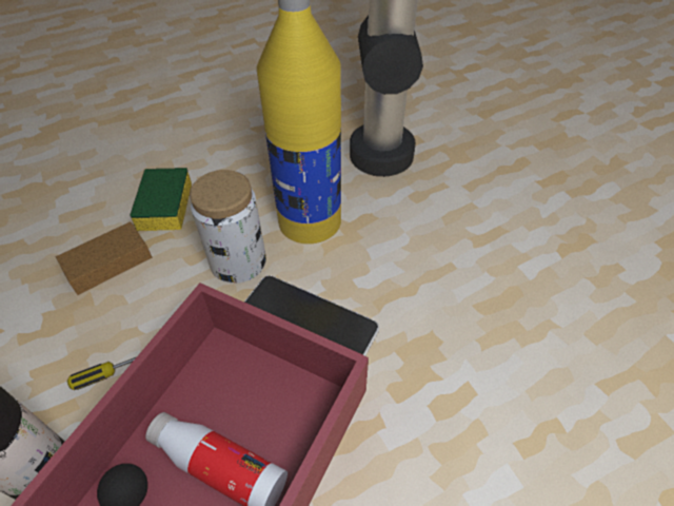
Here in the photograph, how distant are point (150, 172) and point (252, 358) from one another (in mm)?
332

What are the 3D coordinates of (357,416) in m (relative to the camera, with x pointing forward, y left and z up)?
(0.524, -0.021, -0.170)

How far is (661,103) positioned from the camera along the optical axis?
0.877 m

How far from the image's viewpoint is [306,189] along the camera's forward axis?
60.2cm

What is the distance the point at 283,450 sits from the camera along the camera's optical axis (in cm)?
50.0

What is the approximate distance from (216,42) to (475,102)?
21.04 inches

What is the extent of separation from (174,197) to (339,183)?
233 mm

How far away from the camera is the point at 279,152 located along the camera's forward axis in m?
0.570

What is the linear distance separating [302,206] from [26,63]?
2.409ft

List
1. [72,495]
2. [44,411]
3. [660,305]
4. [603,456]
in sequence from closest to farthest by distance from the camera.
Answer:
1. [72,495]
2. [603,456]
3. [44,411]
4. [660,305]

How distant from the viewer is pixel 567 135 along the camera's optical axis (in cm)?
82.3

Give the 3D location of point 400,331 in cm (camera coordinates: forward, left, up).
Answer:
(59.0, -7.4, -9.1)

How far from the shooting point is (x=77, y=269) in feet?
2.029

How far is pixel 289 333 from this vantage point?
0.510 m

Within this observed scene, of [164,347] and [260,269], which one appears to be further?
[260,269]

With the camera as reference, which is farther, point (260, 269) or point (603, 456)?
point (260, 269)

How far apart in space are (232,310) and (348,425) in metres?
0.168

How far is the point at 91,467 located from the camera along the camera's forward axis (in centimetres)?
46.8

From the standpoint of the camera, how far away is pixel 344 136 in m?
0.827

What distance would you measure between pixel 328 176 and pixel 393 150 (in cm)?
18.6

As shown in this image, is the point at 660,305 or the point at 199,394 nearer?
the point at 199,394

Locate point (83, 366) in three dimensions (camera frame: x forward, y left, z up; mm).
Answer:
(565, 283, -126)

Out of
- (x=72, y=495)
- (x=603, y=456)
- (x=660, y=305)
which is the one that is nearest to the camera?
(x=72, y=495)
